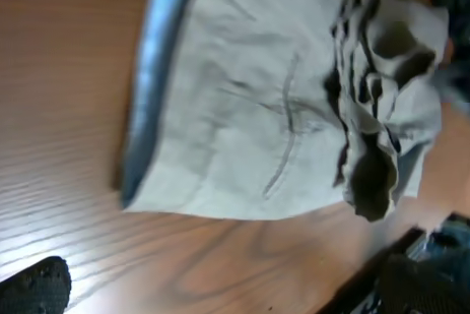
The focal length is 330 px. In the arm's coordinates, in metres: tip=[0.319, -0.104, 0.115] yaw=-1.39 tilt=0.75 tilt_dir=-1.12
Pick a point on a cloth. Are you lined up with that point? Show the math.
Cloth: pixel (254, 140)
Where the gripper would land if it went straight down: (73, 167)
Error right in the image ≈ 0.111 m
Error up in the image ≈ 0.006 m
Image right, in the arm's axes = (cos(yaw), sin(yaw)) = (cos(-1.39), sin(-1.39)) = (0.180, -0.984)
Image up, in the arm's axes = (-sin(yaw), cos(yaw)) = (0.984, 0.180)
Move = error right × image right + error up × image up = 0.111 × (0.180, -0.984) + 0.006 × (0.984, 0.180) = (0.026, -0.108) m
Goal = tip + move = (0.319, -0.104) + (0.026, -0.108) = (0.345, -0.212) m
Distance to move = √(0.026² + (-0.108)²) = 0.111 m
Lined up (within 0.02 m)? 0.111 ≥ 0.02, so no
